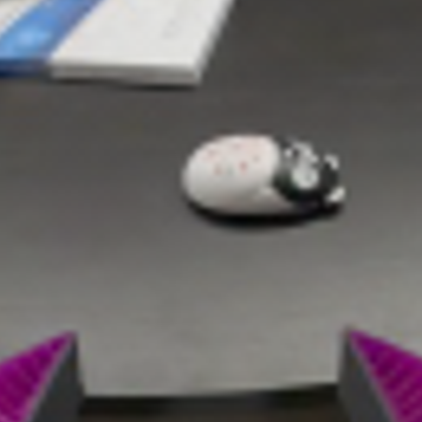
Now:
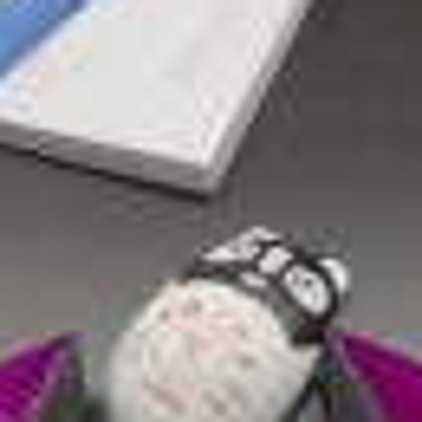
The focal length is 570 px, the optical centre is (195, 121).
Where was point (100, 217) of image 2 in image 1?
[139, 101]
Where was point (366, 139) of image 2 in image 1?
[275, 60]
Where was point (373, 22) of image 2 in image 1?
[273, 8]
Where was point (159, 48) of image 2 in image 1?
[152, 23]
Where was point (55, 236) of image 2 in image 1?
[116, 111]
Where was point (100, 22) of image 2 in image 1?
[110, 13]
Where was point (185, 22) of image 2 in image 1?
[163, 10]
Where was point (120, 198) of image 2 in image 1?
[146, 93]
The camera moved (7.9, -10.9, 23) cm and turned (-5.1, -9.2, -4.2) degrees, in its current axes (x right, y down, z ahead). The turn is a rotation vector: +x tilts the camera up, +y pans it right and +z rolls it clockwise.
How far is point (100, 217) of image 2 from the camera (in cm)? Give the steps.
Match in image 1: (139, 101)
Lens distortion: small
Corrected for the turn = (139, 101) rotated by (5.1, 9.2, 4.2) degrees = (234, 49)
Shift in y = 49 - 217 = -168 px
Pixels from centre = 49 - 121 = -72 px
Depth = (focal length × move down - pixels from centre × move ahead) / shift = (570 × (-10.9) - (-72) × 23) / (-168) = (-6213 - (-1656)) / (-168) = -4557 / (-168) = 27.1 cm
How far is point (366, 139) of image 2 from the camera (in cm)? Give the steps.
Match in image 1: (275, 60)
Lens distortion: too large to triangulate
Depth by eye ≈ 29.5 cm
